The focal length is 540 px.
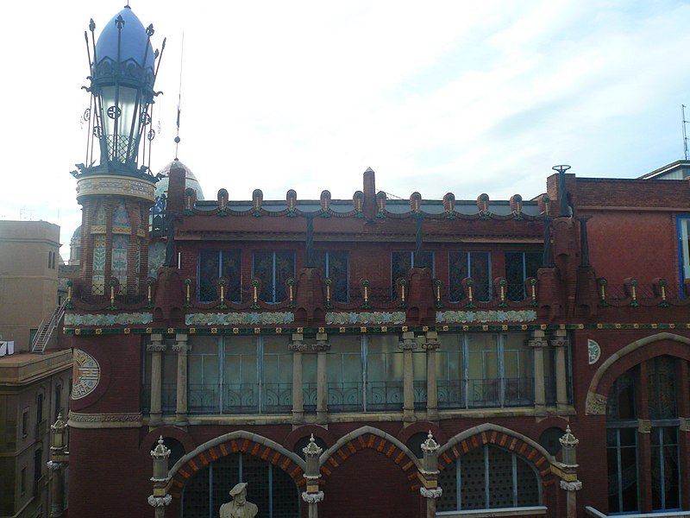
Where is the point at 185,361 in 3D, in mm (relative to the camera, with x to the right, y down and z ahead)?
(-5791, 3700, 19703)

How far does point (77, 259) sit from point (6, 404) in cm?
3995

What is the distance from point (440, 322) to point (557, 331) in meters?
4.62

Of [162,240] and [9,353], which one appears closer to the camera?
[162,240]

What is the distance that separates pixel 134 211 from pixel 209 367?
6836 millimetres

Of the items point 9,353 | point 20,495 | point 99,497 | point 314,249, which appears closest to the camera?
point 99,497

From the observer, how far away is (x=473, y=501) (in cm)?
2061

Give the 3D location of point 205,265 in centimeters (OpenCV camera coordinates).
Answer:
(-587, 27, 2294)

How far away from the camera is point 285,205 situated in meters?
25.0

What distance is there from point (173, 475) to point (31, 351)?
31675mm

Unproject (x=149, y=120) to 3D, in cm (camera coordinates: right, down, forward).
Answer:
(-818, -580, 2280)

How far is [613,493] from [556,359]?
5807 mm

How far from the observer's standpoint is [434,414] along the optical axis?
2014 centimetres

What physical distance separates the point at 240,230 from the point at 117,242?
188 inches

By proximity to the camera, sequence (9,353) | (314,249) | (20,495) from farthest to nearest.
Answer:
(9,353), (20,495), (314,249)

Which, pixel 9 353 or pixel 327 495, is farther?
pixel 9 353

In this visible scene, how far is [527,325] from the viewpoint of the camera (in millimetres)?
20891

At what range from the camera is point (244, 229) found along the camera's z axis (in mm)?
22938

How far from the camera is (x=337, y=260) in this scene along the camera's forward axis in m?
23.3

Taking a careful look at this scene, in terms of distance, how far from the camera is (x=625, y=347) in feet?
69.3

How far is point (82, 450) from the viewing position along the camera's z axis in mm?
19328

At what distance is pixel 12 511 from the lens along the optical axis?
31.0m
